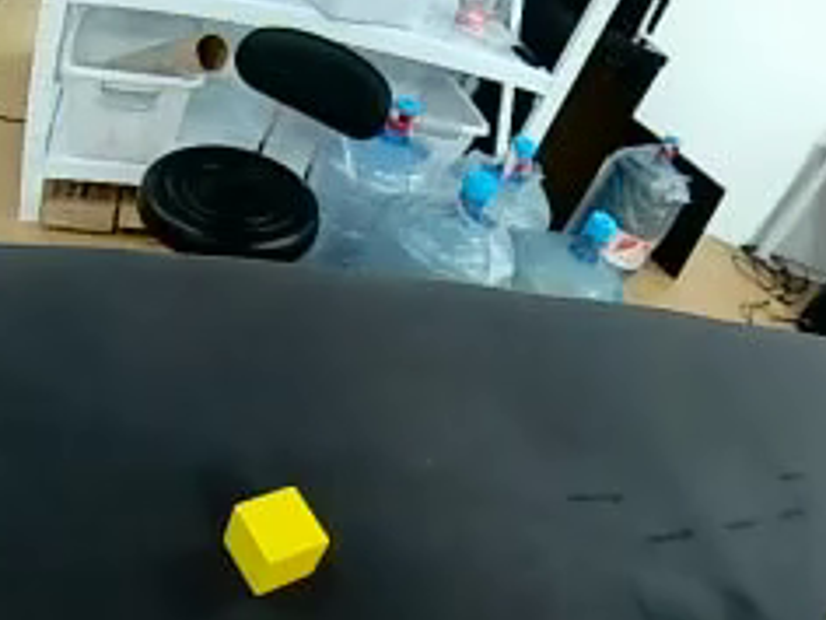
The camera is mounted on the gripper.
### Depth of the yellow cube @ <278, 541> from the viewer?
~290 mm

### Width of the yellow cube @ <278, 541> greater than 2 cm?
yes

